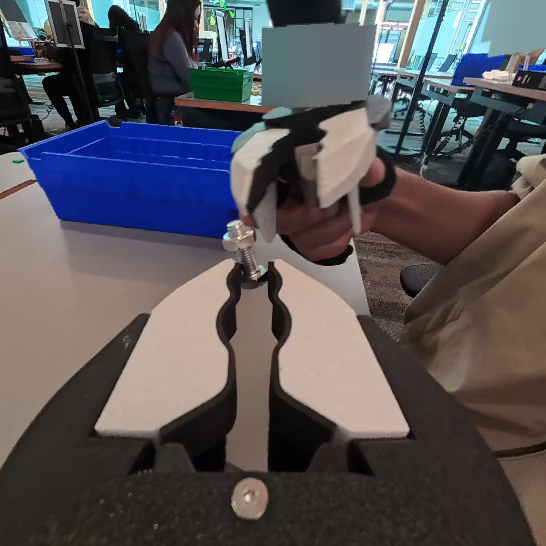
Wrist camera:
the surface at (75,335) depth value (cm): 27.3
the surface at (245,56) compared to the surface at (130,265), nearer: surface at (130,265)
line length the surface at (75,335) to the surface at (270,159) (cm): 24.2
